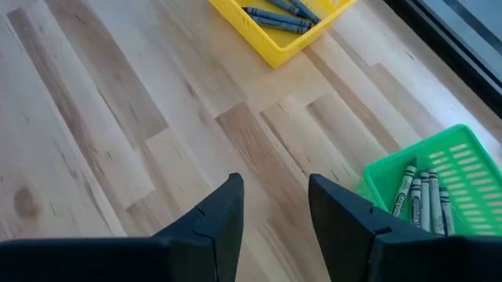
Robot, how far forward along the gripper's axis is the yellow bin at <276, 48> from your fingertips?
about 0.161 m
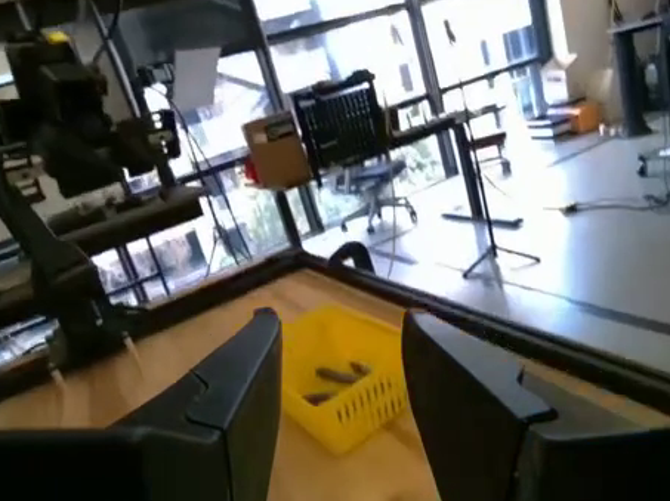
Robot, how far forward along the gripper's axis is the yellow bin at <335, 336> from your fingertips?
about 0.344 m
